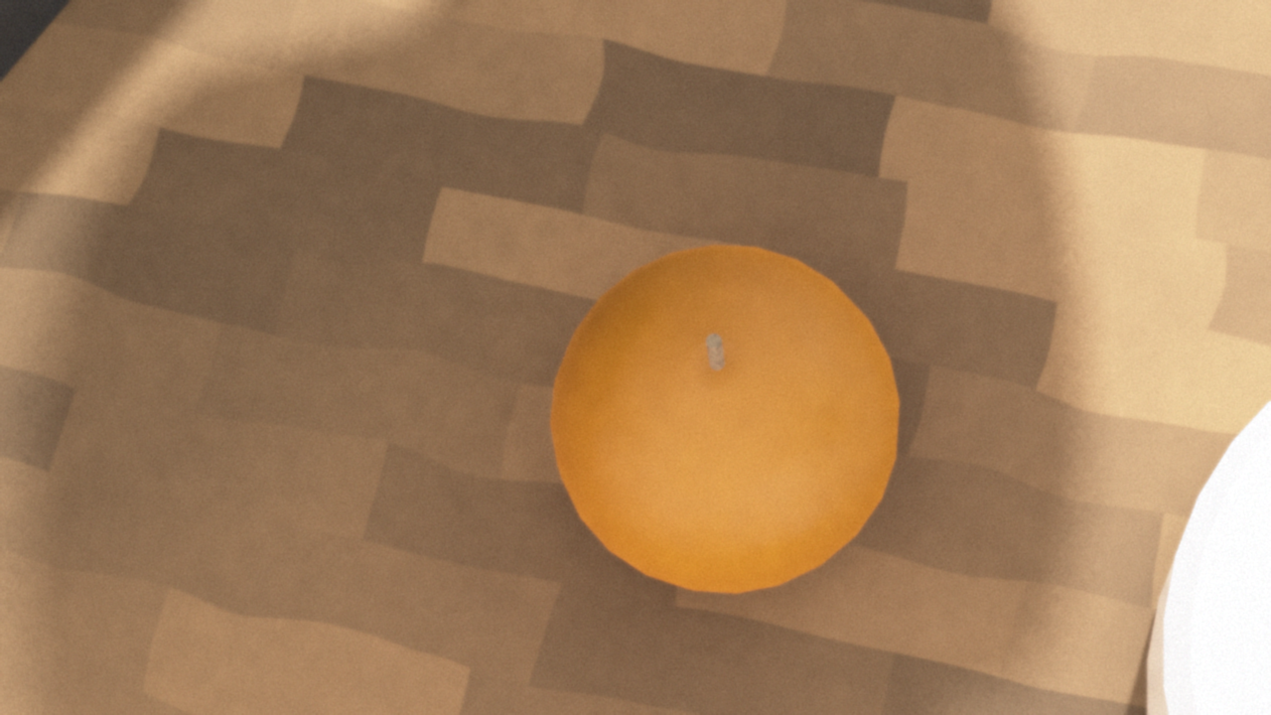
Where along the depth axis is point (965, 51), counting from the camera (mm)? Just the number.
511
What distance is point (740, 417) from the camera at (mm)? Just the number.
431
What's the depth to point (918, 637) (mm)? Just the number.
471
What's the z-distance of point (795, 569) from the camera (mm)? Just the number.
448
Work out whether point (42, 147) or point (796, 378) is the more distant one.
point (42, 147)
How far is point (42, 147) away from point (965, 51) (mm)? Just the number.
181
